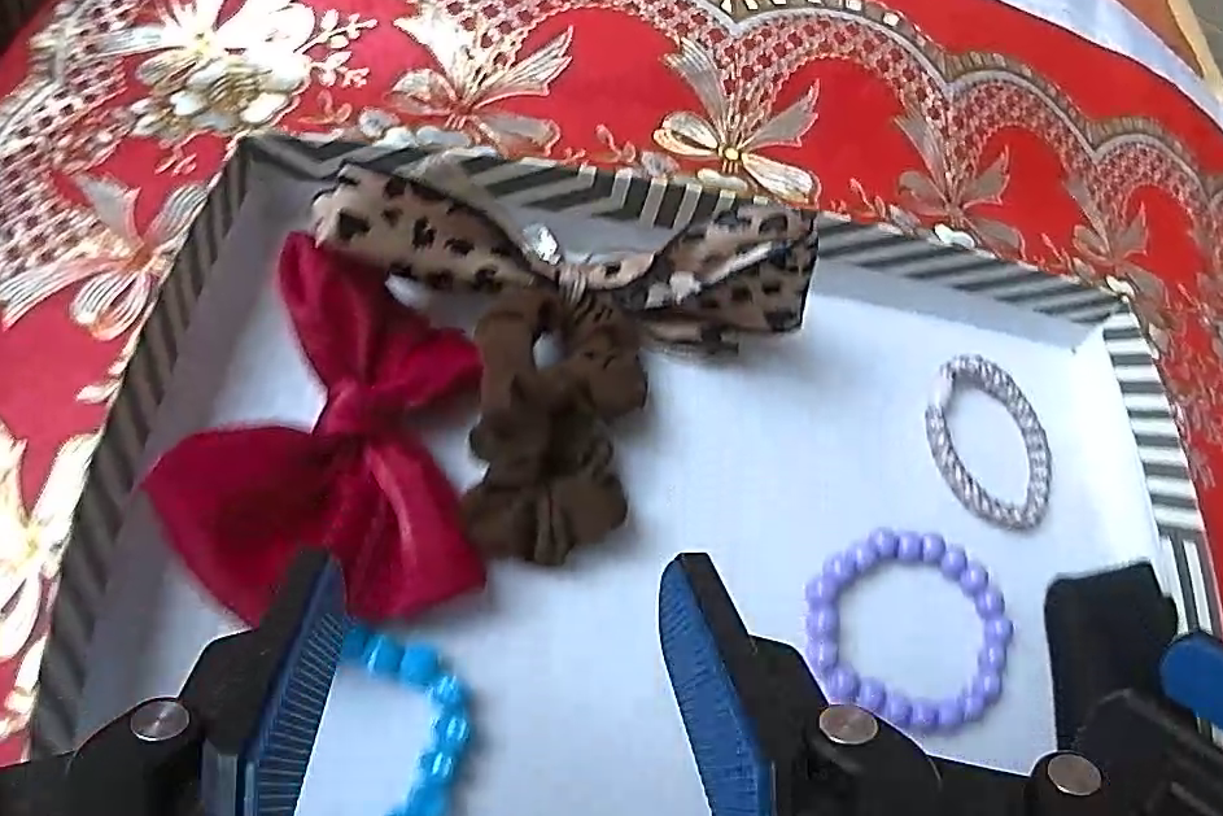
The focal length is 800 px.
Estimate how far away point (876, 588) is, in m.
0.208
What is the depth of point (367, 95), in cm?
29.6
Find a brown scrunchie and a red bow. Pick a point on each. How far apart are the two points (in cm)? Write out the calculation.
Brown scrunchie: pixel (547, 492), depth ≈ 19.7 cm
Red bow: pixel (346, 485), depth ≈ 19.0 cm
Gap across the image ≈ 4.9 cm
Depth gap = 19.7 - 19.0 = 0.7 cm
Straight-line distance = √(gap across the image² + depth gap²) = √(4.9² + 0.7²) = 4.9 cm
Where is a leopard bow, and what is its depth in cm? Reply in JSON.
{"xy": [736, 269], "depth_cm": 21.5}
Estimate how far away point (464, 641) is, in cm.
19.1
